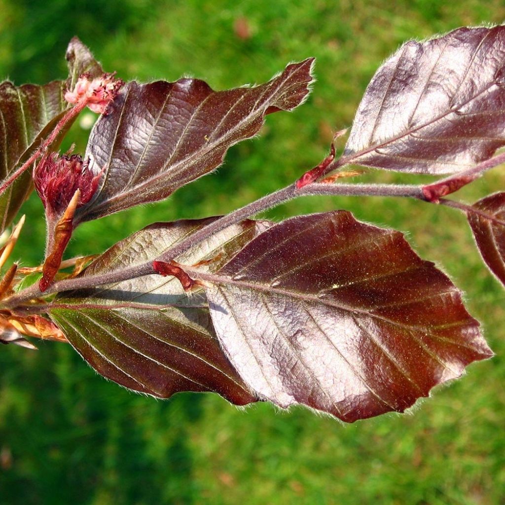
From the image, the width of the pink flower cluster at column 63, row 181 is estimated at 1.3 centimetres.
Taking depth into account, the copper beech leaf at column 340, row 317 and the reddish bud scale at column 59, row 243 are 5.7 centimetres apart.
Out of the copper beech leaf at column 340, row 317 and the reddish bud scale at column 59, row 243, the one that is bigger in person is the copper beech leaf.
